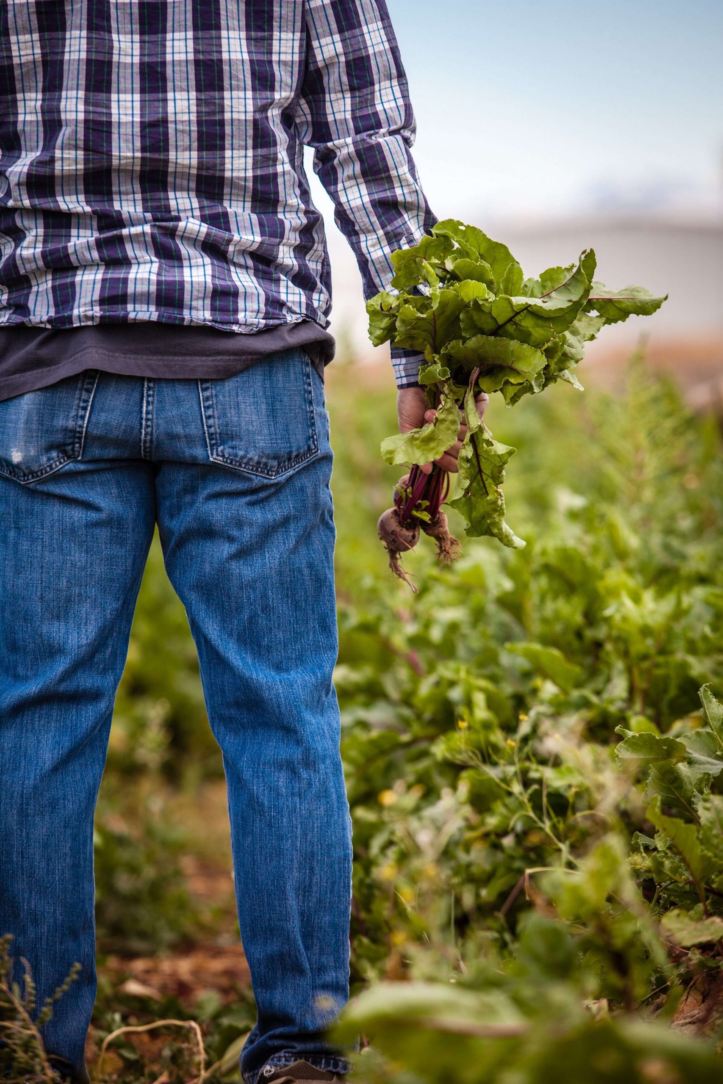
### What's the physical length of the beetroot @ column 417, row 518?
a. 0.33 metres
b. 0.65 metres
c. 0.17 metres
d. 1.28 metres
c

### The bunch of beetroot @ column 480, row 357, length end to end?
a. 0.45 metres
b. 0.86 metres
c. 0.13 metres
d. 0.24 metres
a

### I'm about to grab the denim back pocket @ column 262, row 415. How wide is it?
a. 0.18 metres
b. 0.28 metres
a

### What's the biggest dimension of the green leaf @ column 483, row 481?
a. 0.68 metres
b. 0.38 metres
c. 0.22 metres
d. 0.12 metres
c

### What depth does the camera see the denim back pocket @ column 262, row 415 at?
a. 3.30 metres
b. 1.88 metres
b

